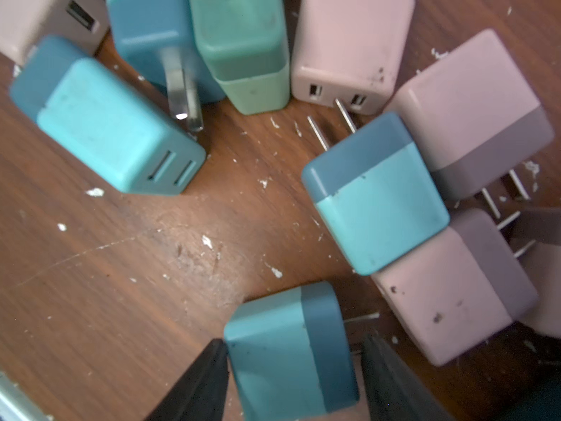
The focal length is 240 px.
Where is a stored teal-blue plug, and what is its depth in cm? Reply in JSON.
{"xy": [82, 106], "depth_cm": 8.0}
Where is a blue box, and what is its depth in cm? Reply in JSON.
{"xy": [284, 332], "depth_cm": 9.0}
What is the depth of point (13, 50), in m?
0.095
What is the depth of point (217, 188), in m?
0.122
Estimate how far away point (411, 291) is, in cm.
9.4
